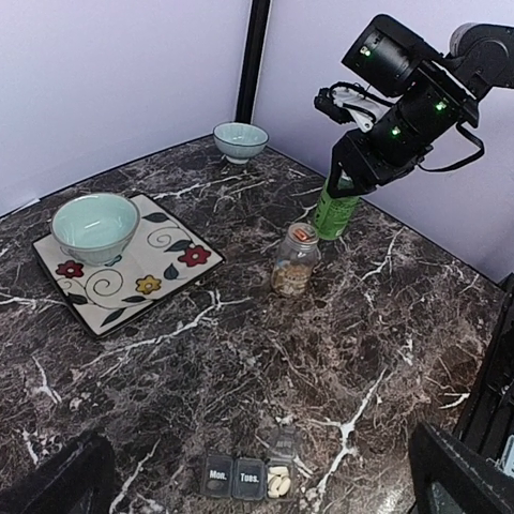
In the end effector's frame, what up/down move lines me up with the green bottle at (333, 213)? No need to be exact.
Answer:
Down 5 centimetres
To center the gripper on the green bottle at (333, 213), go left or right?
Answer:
Right
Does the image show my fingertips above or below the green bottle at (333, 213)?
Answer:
Below
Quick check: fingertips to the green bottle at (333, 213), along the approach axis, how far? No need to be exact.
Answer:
40 centimetres
